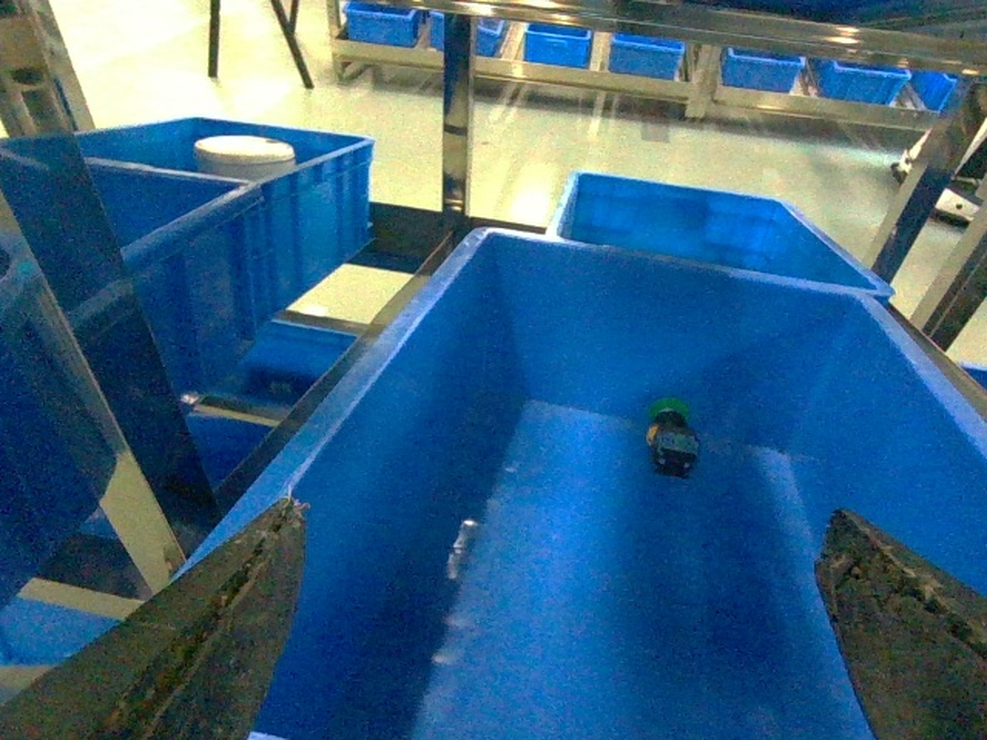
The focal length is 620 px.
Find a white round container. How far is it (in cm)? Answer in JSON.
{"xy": [244, 158], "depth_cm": 90.8}
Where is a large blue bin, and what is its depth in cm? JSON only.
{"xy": [622, 600], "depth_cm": 43.8}
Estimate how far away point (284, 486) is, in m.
0.25
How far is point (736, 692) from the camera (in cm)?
38.5
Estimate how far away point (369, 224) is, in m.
1.03
